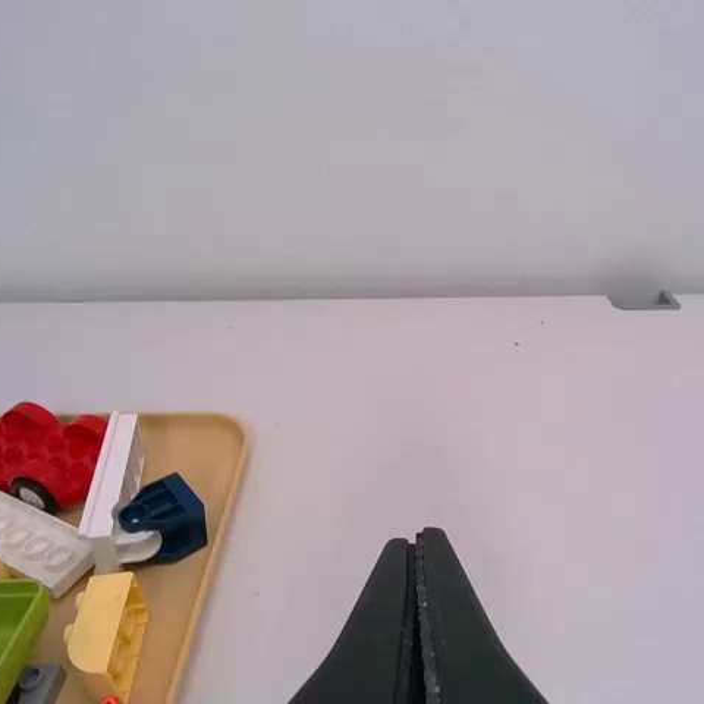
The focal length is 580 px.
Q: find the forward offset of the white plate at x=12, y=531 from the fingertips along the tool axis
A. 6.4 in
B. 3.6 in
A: A
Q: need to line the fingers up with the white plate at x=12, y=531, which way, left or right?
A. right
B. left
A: B
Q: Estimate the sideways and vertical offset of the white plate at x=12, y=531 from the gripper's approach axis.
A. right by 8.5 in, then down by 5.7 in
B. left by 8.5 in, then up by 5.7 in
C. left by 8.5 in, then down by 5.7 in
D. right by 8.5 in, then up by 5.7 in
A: C
